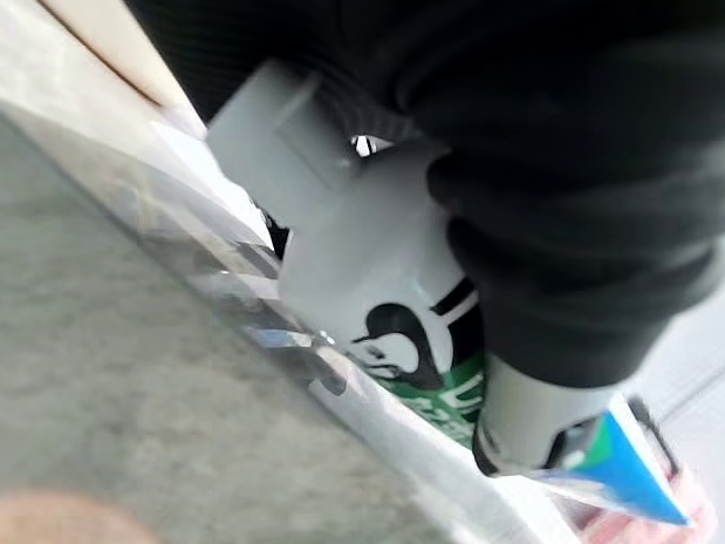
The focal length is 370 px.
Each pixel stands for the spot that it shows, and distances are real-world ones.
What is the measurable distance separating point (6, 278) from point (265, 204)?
5.4 centimetres

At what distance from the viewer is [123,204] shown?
0.102 m

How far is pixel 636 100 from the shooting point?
0.043 m

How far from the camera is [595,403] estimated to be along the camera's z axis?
0.069m

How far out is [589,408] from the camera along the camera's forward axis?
6.9 cm

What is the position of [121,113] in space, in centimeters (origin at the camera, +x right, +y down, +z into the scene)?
(-10.3, -6.8, 16.3)

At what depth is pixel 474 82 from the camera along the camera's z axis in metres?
0.048

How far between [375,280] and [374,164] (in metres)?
0.023

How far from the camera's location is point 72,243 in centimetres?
8.3

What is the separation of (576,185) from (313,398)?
0.086 m

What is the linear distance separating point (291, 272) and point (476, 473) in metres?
0.134

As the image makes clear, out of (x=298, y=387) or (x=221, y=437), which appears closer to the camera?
(x=221, y=437)

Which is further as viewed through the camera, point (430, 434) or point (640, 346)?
point (430, 434)

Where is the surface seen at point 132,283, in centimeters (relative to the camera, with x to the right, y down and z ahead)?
(-5.4, 0.3, 8.8)

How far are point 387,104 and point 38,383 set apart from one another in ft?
0.276

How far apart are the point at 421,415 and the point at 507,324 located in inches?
2.03

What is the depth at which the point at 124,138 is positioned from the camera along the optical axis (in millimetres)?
143

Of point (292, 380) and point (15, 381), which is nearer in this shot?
point (15, 381)

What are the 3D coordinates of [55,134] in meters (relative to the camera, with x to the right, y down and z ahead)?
(-0.084, -0.037, 0.103)

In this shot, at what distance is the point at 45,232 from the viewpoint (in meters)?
0.081

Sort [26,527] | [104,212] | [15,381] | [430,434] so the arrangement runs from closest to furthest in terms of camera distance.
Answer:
[26,527]
[15,381]
[104,212]
[430,434]

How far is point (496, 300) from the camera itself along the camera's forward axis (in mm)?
61

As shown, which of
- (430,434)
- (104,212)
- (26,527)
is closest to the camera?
(26,527)
